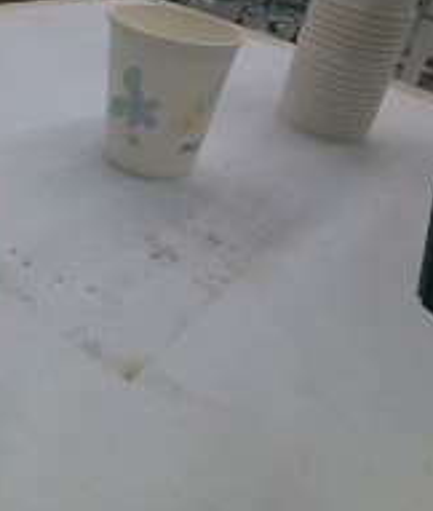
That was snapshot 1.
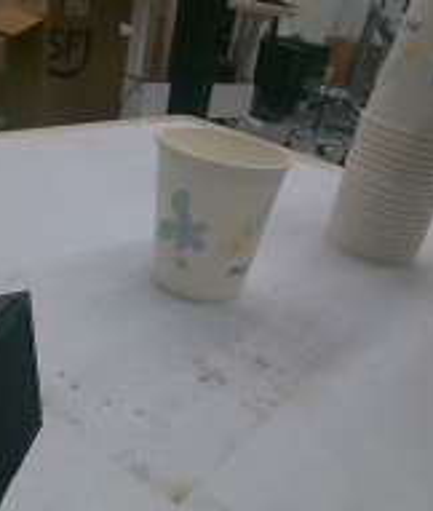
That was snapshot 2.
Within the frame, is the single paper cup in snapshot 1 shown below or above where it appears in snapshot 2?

above

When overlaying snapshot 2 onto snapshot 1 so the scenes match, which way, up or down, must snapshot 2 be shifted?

up

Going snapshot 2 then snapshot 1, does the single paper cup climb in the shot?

yes

